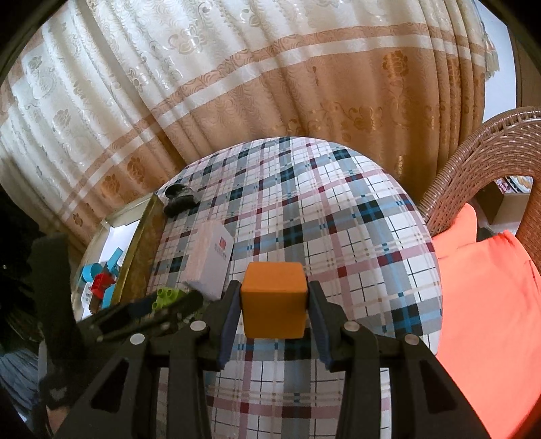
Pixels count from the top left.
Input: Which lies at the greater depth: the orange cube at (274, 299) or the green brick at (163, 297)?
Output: the green brick
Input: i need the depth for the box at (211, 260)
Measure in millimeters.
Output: 192 mm
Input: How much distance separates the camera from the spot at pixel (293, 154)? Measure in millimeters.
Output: 300 mm
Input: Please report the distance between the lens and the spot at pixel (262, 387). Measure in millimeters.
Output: 125 mm
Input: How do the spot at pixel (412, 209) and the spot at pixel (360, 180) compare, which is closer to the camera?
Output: the spot at pixel (412, 209)
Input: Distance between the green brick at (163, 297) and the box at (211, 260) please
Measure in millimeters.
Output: 66 mm
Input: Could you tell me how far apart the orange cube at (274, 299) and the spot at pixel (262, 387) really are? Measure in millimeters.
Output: 81 mm
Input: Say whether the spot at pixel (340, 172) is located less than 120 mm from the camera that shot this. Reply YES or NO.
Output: NO
